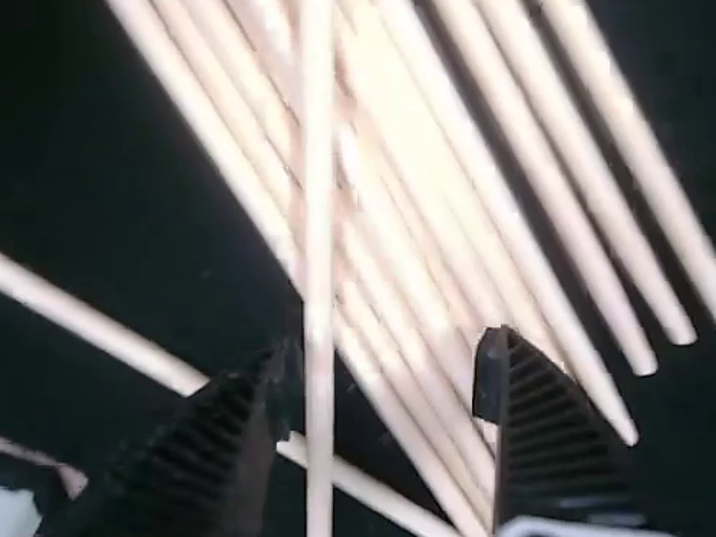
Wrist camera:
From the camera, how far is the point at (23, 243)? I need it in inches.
5.1
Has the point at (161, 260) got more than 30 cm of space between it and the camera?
no
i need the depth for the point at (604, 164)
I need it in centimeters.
12.5
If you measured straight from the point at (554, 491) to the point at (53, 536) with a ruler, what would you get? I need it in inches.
2.5
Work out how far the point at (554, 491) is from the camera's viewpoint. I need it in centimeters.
8.7
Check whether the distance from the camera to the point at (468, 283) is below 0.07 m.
no
